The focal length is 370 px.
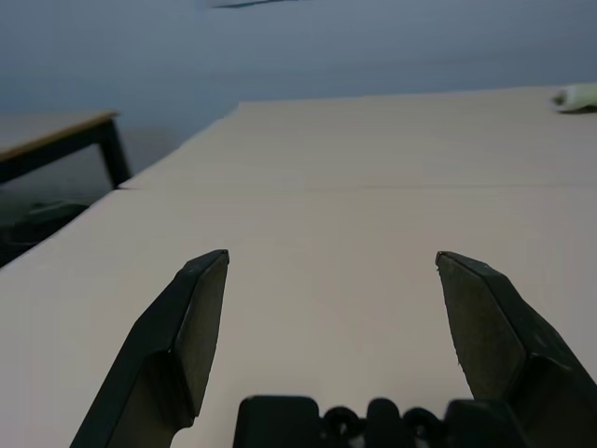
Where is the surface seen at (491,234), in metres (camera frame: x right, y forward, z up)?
(0.149, 0.282, -0.006)

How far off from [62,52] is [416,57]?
3.677 feet

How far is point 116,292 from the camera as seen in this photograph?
0.858 ft

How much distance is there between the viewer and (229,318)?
0.229m

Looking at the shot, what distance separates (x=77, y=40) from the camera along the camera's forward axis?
3.841ft

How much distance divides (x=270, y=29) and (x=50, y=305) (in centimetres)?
97.0

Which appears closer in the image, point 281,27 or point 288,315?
point 288,315

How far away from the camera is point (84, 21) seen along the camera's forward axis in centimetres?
113.4

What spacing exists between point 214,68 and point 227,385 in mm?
1103

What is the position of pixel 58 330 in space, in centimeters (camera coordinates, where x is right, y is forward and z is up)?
(-15.2, 23.2, -6.6)

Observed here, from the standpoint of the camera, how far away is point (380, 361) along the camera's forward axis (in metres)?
0.190

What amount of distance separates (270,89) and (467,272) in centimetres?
108.9

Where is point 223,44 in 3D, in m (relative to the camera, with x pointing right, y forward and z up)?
(-0.217, 1.066, 0.532)

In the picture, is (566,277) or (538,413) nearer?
(538,413)

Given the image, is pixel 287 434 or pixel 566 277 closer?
pixel 287 434

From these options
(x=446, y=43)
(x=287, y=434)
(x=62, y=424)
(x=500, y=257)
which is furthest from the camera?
(x=446, y=43)

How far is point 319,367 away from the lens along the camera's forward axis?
0.191 meters

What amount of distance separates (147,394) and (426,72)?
1.073 m

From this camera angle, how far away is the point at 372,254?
0.899 ft

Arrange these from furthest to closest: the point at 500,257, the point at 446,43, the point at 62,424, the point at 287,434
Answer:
the point at 446,43 > the point at 500,257 > the point at 62,424 > the point at 287,434

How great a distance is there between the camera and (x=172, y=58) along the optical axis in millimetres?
1130

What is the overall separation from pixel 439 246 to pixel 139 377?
248 millimetres

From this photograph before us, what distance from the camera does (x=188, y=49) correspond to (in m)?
1.102
